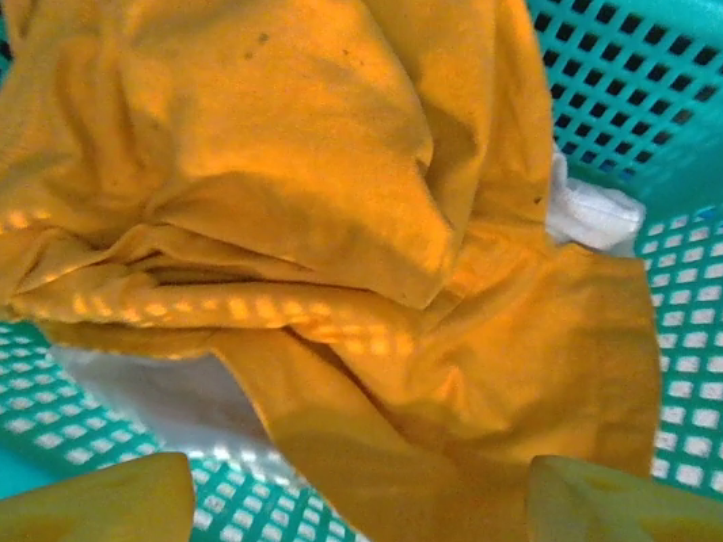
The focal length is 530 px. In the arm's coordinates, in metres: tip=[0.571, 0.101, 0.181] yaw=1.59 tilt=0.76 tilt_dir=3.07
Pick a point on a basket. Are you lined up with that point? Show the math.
Basket: pixel (716, 277)
Where the gripper would land, going straight down: (334, 463)
Offset right in the image ≈ 0.151 m
Offset up in the image ≈ 0.070 m
Image right, in the arm's axes = (cos(yaw), sin(yaw)) = (cos(1.59), sin(1.59)) = (-0.019, 1.000)
Image up, in the arm's axes = (-sin(yaw), cos(yaw)) = (-1.000, -0.019)
Move = offset right × image right + offset up × image up = 0.151 × (-0.019, 1.000) + 0.070 × (-1.000, -0.019) = (-0.073, 0.150) m
Target = tip + move = (0.571, 0.101) + (-0.073, 0.150) = (0.498, 0.251) m
Length of the move = √((-0.073)² + 0.150²) = 0.167 m
Lined up (within 0.02 m)? 0.167 ≥ 0.02, so no
